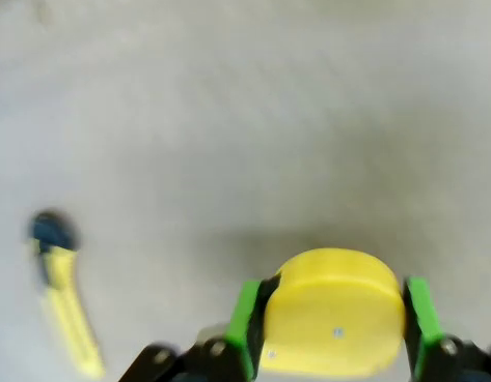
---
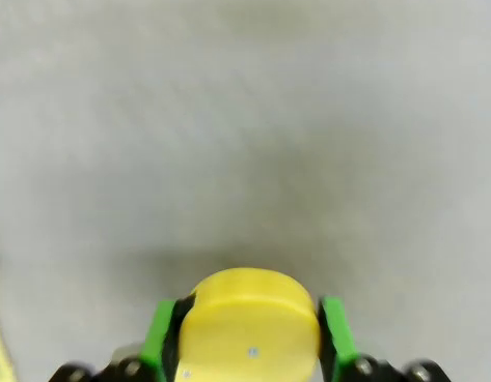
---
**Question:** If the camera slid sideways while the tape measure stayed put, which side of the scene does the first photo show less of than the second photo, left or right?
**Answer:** right

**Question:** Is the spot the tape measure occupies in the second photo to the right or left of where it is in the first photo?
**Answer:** left

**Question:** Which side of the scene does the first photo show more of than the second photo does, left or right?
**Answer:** left

